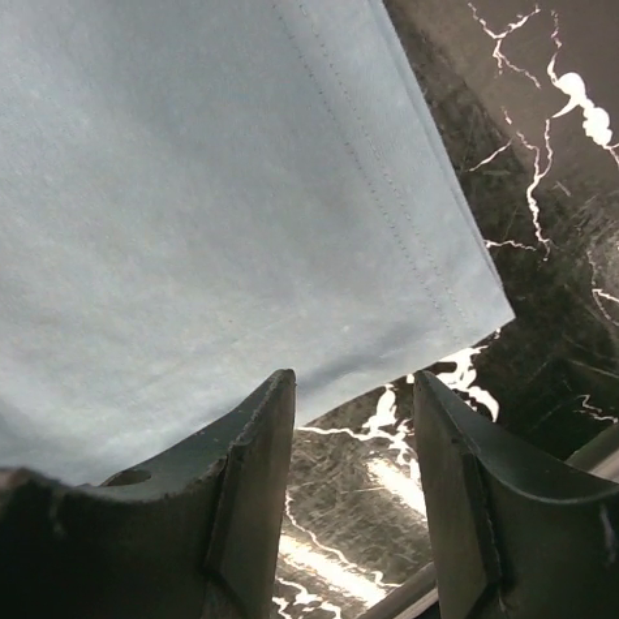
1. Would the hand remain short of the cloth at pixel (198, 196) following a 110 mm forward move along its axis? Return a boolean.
false
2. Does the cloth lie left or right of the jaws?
left
